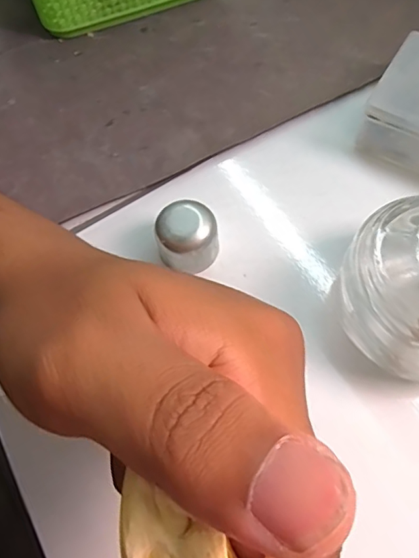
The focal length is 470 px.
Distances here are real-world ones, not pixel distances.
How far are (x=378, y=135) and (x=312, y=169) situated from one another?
4.1 cm

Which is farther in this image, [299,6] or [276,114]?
[299,6]

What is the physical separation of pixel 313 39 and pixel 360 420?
231mm

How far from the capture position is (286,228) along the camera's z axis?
0.25m

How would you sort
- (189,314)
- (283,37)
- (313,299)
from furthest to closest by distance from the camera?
(283,37)
(313,299)
(189,314)

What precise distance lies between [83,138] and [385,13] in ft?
0.73

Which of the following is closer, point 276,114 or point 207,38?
point 276,114

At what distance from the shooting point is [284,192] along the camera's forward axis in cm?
25.7

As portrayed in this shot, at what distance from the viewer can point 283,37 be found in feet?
0.97

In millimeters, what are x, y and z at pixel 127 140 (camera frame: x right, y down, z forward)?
(-49, -84, 273)

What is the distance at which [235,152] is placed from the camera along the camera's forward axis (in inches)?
10.54

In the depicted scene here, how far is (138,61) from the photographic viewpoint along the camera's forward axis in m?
0.29

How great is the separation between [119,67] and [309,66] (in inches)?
4.90

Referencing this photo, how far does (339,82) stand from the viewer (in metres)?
0.28

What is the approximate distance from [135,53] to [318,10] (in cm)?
13.0

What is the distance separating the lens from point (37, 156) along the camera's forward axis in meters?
0.27

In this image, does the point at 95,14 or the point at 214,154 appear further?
the point at 95,14

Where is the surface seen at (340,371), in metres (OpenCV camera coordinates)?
(0.058, 0.039, 0.219)

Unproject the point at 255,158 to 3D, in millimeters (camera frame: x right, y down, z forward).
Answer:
(26, -71, 265)

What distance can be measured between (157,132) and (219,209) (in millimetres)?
65

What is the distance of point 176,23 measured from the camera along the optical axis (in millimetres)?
310

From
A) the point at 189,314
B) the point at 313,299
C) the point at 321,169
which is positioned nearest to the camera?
the point at 189,314

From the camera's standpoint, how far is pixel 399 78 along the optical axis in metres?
0.24
